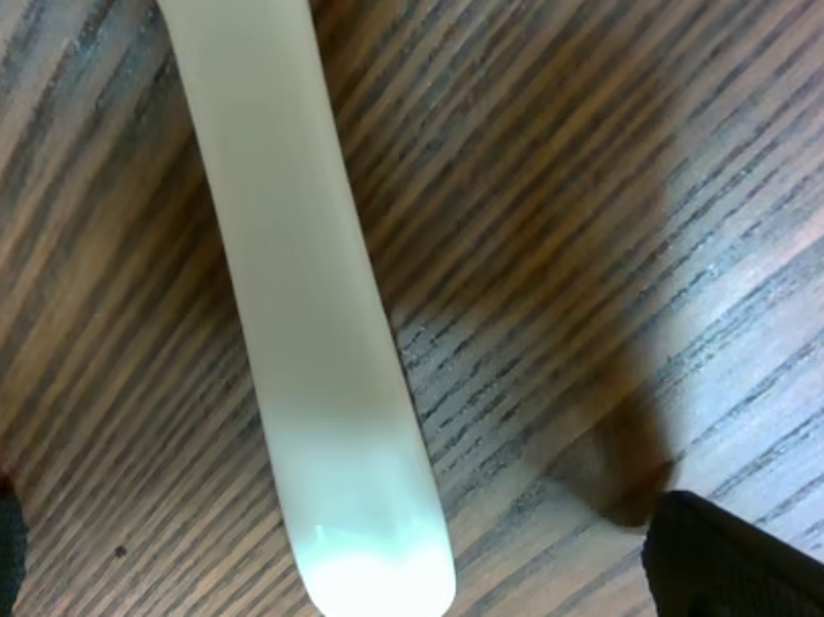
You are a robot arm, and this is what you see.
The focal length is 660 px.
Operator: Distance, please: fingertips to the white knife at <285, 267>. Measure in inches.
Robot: 1.7in.
